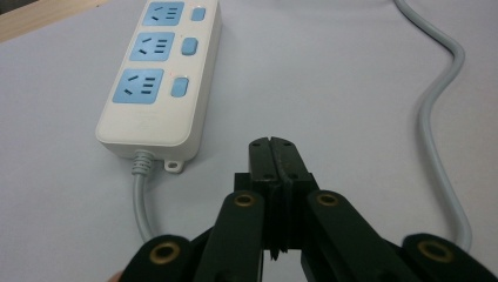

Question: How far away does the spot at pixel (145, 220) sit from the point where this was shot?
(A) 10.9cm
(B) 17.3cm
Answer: B

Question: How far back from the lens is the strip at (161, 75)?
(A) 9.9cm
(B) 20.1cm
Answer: B

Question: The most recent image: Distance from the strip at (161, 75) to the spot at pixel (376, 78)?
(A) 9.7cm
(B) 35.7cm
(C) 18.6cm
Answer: C

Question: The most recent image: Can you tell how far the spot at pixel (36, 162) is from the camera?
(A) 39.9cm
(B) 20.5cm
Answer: B

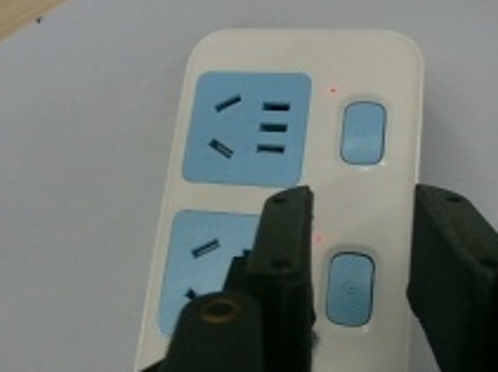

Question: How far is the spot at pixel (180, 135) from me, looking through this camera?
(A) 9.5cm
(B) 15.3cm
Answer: B

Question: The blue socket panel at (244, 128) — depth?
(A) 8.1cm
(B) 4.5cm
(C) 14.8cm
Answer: C

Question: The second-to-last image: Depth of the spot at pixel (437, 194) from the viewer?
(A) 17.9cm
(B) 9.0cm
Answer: A

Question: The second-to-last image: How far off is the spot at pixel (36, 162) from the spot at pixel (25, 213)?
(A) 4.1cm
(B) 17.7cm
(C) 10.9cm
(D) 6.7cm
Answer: A

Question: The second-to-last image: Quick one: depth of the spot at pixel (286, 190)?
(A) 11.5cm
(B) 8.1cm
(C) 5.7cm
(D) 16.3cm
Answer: B

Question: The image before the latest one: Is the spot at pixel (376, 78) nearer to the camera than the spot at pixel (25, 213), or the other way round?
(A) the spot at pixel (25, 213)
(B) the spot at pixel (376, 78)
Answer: A

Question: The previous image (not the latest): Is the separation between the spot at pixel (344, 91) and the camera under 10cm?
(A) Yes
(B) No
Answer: B

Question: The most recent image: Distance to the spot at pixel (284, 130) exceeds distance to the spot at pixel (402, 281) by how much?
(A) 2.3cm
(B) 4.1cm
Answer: A

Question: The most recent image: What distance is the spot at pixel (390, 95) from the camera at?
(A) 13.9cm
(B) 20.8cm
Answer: A

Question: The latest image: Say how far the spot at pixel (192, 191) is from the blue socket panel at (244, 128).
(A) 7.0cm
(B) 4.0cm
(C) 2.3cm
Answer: C

